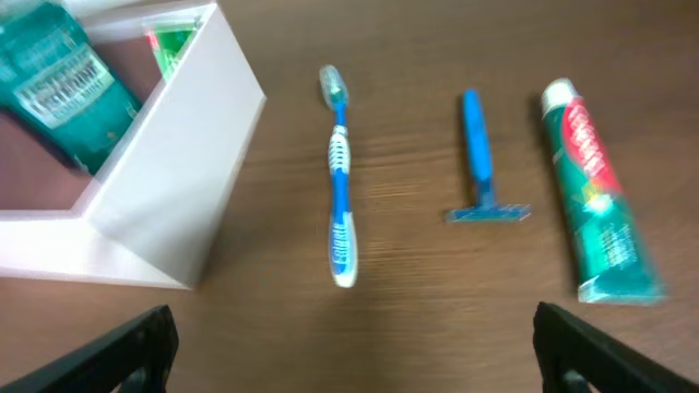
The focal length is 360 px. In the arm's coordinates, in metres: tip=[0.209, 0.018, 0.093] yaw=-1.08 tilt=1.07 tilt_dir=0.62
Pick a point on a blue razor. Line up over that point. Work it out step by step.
Blue razor: at (486, 212)
Spot straight below the gripper: (392, 383)
Gap right in the image ≈ 0.063 m
Gap up in the image ≈ 0.088 m
Image right, in the arm's axes = (cos(yaw), sin(yaw)) = (cos(-1.08), sin(-1.08)) = (0.471, -0.882)
Image up, in the arm's axes = (-sin(yaw), cos(yaw)) = (0.882, 0.471)
Move = gap right * image right + gap up * image up = 0.063 * (0.471, -0.882) + 0.088 * (0.882, 0.471) = (0.107, -0.014) m
New position = tip + move = (0.209, 0.018) + (0.107, -0.014) = (0.316, 0.004) m
Distance to move = sqrt(0.107^2 + (-0.014)^2) = 0.108 m
Lined up to begin with (within 0.02 m)? 0.108 >= 0.02, so no
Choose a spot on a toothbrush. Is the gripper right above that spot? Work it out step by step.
Toothbrush: at (343, 236)
Spot straight below the gripper: (392, 383)
Gap right in the image ≈ -0.025 m
Gap up in the image ≈ 0.081 m
Image right, in the arm's axes = (cos(yaw), sin(yaw)) = (cos(-1.08), sin(-1.08)) = (0.471, -0.882)
Image up, in the arm's axes = (-sin(yaw), cos(yaw)) = (0.882, 0.471)
Move = gap right * image right + gap up * image up = -0.025 * (0.471, -0.882) + 0.081 * (0.882, 0.471) = (0.060, 0.060) m
New position = tip + move = (0.209, 0.018) + (0.060, 0.060) = (0.269, 0.078) m
Distance to move = sqrt(0.060^2 + 0.060^2) = 0.085 m
Lined up (within 0.02 m)? 0.085 >= 0.02, so no
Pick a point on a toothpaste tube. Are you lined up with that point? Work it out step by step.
Toothpaste tube: at (619, 278)
Spot straight below the gripper: (392, 383)
Gap right in the image ≈ 0.117 m
Gap up in the image ≈ 0.042 m
Image right, in the arm's axes = (cos(yaw), sin(yaw)) = (cos(-1.08), sin(-1.08)) = (0.471, -0.882)
Image up, in the arm's axes = (-sin(yaw), cos(yaw)) = (0.882, 0.471)
Move = gap right * image right + gap up * image up = 0.117 * (0.471, -0.882) + 0.042 * (0.882, 0.471) = (0.092, -0.083) m
New position = tip + move = (0.209, 0.018) + (0.092, -0.083) = (0.301, -0.065) m
Distance to move = sqrt(0.092^2 + (-0.083)^2) = 0.124 m
Lined up (within 0.02 m)? 0.124 >= 0.02, so no
